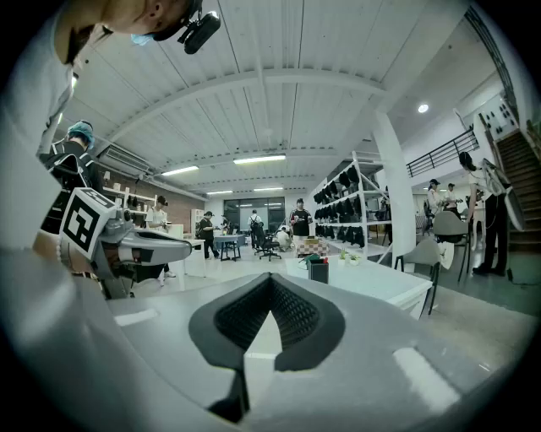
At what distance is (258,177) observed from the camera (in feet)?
15.086

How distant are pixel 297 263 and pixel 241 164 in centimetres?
331.3

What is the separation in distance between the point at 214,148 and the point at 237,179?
200.4 cm

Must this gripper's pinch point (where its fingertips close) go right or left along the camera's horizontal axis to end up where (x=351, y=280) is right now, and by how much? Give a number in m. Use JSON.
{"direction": "right", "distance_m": 0.432}

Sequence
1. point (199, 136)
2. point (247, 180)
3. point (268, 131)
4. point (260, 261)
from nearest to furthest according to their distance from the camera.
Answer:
1. point (268, 131)
2. point (199, 136)
3. point (260, 261)
4. point (247, 180)

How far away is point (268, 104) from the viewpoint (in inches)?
62.86

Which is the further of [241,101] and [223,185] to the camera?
[223,185]

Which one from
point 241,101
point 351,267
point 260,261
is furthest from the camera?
point 260,261

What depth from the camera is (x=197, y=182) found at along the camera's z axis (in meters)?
4.646

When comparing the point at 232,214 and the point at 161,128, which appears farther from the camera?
the point at 232,214

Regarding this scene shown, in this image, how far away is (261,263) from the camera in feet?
10.506

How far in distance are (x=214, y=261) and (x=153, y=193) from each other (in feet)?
10.778

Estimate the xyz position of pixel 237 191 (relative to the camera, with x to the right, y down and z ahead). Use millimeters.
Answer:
(-1307, -823, 4889)

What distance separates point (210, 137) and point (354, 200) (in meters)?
2.779

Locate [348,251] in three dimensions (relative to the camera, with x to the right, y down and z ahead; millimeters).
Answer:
(1155, 590, 1680)

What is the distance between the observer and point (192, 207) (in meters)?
5.274

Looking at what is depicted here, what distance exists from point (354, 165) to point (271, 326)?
2.141 m

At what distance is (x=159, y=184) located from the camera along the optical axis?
3.501 metres

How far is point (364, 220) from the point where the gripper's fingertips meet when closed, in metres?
1.704

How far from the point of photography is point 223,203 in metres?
4.880

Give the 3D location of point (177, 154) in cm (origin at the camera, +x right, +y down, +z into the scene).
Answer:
(-232.3, -144.1, 265.2)

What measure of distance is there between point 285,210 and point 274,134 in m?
2.877

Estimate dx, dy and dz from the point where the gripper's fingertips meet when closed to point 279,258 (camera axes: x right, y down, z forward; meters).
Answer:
(0.267, 1.319, 3.523)

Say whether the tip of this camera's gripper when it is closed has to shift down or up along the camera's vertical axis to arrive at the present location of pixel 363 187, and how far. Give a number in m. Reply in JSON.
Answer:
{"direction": "up", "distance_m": 0.388}

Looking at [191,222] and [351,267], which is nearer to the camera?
[351,267]

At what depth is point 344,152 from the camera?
2.441 metres

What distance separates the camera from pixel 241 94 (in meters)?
1.385
